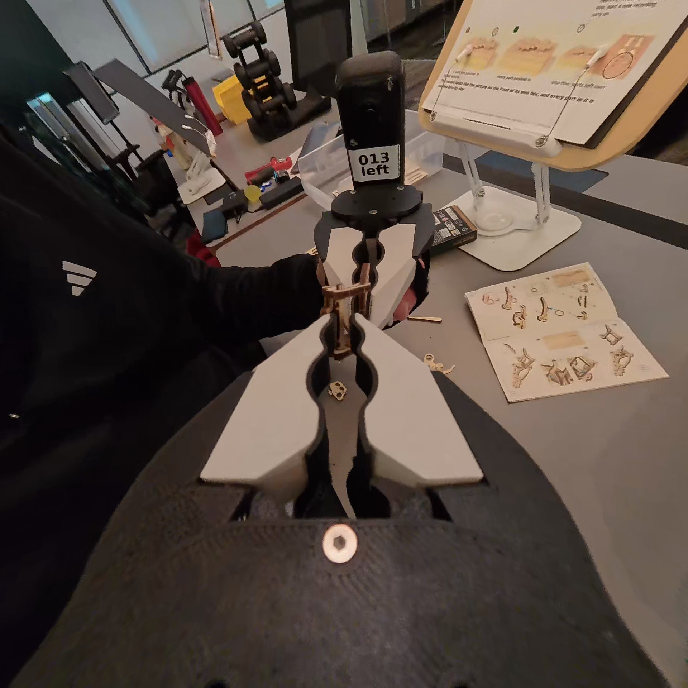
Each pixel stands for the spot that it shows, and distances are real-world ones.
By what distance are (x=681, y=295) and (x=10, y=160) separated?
695 millimetres

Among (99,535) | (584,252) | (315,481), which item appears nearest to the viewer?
(99,535)

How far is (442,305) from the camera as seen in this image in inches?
17.99

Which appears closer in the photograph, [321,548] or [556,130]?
[321,548]

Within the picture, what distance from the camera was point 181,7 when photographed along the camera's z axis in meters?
3.41

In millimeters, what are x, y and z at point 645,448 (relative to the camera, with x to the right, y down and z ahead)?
(298, 103, 285)

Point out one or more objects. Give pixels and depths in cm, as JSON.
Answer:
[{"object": "grey table", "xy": [558, 465], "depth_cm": 29.7}]

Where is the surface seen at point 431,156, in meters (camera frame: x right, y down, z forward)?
(0.195, -0.418, 0.645)

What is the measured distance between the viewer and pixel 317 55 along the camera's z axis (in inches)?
57.88

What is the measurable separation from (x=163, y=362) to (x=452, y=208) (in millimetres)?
539

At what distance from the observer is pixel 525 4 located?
1.181 feet

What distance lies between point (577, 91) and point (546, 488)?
45.1 cm

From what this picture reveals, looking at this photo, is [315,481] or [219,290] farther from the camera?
[219,290]

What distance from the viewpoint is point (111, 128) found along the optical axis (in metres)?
3.55

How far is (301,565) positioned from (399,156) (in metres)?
0.26

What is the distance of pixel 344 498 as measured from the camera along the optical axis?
1.104ft

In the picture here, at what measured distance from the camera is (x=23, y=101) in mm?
2358

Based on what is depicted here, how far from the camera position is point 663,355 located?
32.9 cm
